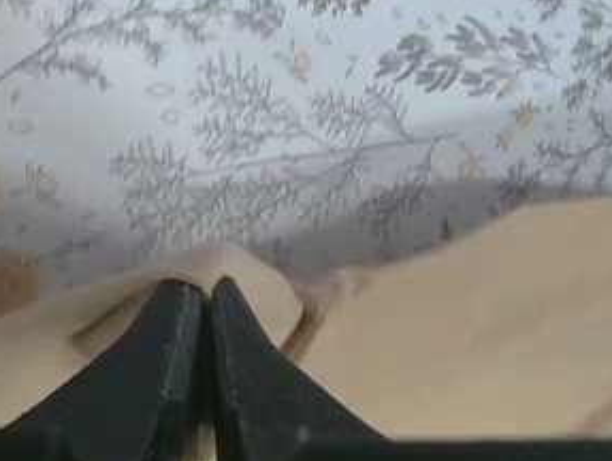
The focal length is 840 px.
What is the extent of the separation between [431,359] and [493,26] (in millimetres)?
157

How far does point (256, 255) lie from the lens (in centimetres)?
35.6

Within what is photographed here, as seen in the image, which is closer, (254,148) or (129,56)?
(129,56)

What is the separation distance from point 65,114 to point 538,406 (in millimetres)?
258

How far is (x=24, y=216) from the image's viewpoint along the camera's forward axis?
299mm

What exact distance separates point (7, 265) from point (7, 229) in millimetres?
14

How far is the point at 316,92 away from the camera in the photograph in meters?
0.35

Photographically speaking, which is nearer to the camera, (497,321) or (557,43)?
(497,321)

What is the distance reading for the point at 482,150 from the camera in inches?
16.21

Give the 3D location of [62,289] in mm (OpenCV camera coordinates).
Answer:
(-93, 22, 313)

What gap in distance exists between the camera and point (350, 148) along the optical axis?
14.56 inches

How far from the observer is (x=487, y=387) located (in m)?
0.39

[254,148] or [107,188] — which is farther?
[254,148]

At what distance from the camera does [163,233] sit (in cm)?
33.1

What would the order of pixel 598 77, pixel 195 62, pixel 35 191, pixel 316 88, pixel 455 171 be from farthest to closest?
pixel 598 77 → pixel 455 171 → pixel 316 88 → pixel 195 62 → pixel 35 191

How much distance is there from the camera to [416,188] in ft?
1.30

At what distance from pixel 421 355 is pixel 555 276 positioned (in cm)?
6.8

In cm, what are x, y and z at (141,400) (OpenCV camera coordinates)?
(-1.7, 1.8, 8.7)

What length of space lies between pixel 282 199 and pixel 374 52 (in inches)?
2.99

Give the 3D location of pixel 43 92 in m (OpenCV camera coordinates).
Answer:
(-0.095, -0.050, 0.292)

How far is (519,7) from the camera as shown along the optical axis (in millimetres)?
404

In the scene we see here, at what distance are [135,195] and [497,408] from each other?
198 millimetres

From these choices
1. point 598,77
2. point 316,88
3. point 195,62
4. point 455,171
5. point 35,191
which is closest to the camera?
point 35,191
